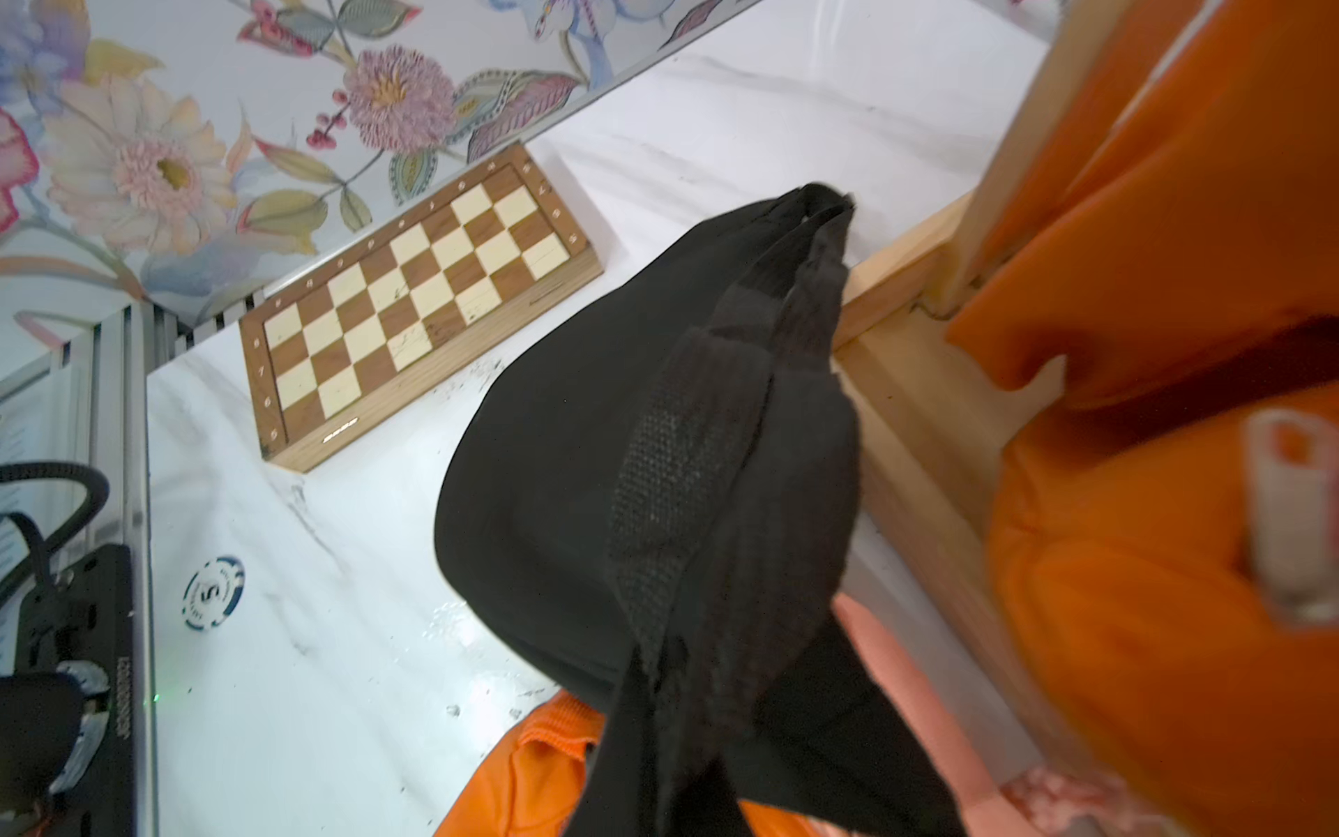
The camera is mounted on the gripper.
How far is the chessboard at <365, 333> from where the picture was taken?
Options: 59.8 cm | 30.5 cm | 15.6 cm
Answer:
30.5 cm
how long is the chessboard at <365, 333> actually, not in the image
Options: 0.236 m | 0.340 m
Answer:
0.236 m
